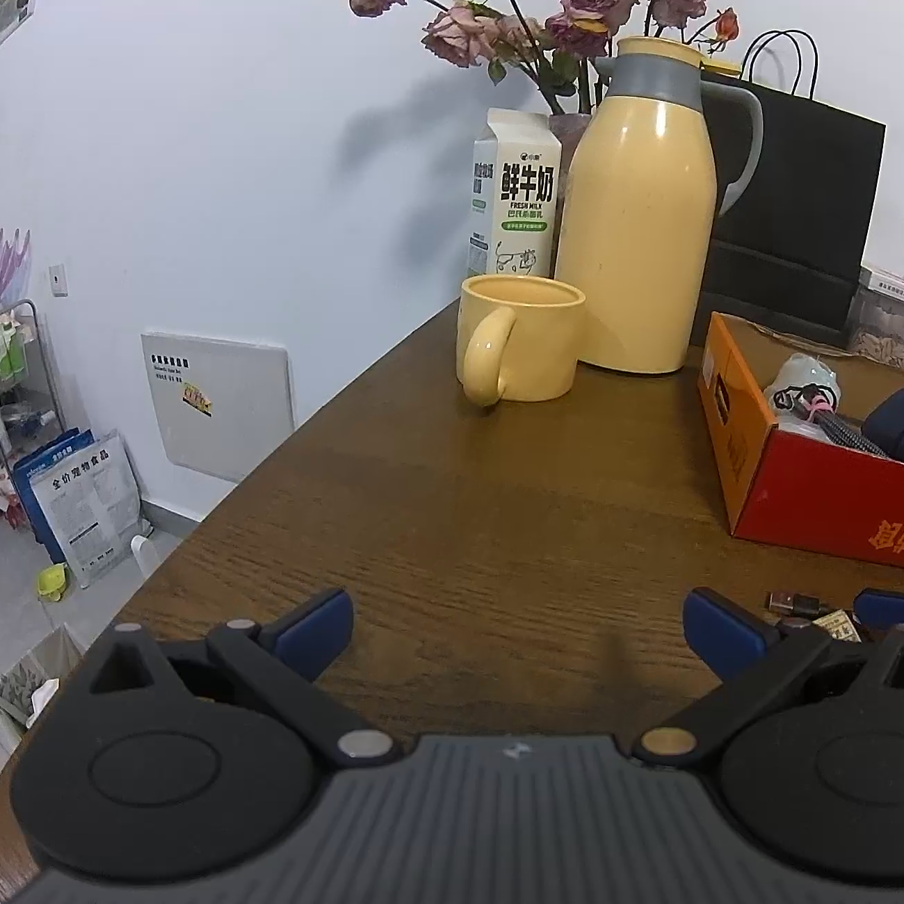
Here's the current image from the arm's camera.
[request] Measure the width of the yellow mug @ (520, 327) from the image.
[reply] 92 millimeters
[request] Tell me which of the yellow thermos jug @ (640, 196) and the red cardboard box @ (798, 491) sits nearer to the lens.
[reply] the red cardboard box
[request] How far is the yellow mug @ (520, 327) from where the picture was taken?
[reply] 353 millimeters
